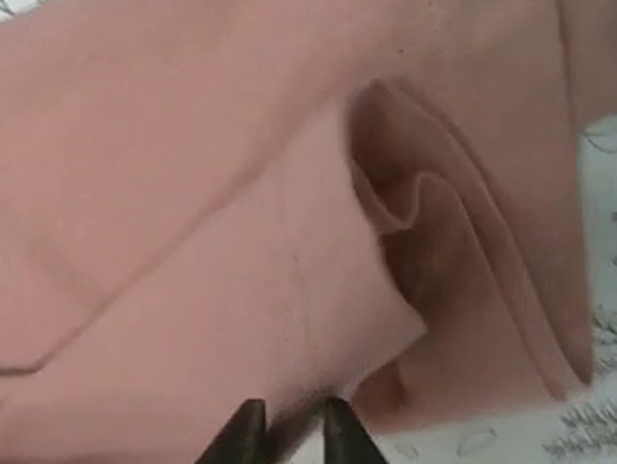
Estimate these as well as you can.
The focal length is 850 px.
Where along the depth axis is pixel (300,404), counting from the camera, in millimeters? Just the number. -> 183
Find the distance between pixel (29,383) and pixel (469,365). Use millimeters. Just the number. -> 121
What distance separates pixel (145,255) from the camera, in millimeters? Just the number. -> 224
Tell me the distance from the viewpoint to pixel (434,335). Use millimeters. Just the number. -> 200
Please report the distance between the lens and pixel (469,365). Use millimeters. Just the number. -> 200
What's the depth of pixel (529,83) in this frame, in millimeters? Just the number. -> 189
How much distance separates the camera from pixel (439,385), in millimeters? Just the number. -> 203
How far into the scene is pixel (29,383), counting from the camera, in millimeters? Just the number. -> 232
